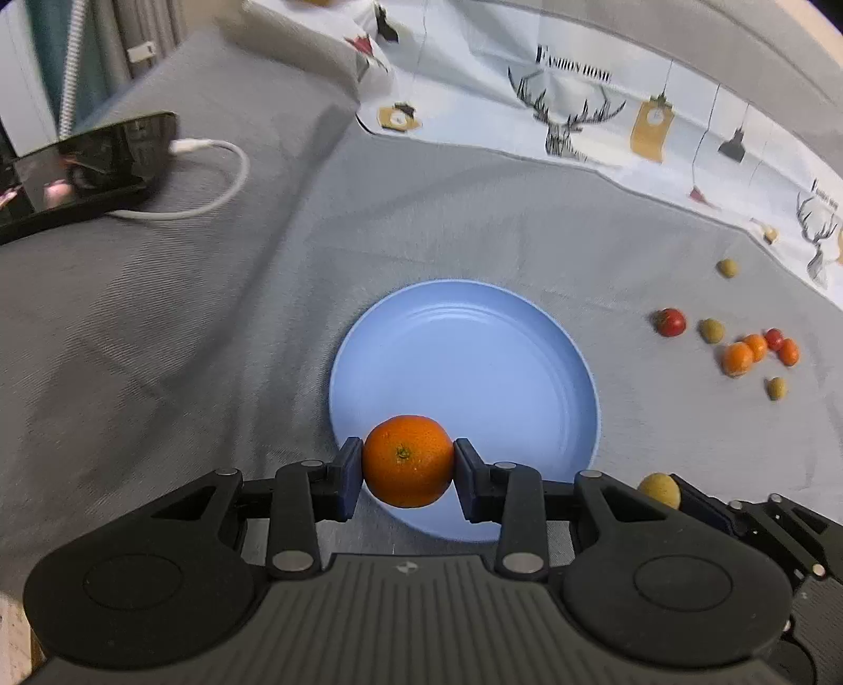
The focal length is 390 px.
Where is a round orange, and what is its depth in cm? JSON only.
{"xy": [408, 452], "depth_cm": 12.9}
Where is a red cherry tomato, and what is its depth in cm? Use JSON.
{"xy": [668, 320], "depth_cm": 33.4}
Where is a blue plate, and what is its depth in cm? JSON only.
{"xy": [467, 355], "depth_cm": 29.9}
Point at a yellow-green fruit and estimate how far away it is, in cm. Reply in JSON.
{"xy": [657, 486], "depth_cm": 15.5}
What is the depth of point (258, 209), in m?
0.240
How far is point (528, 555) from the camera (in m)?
0.061
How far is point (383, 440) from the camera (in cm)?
13.3
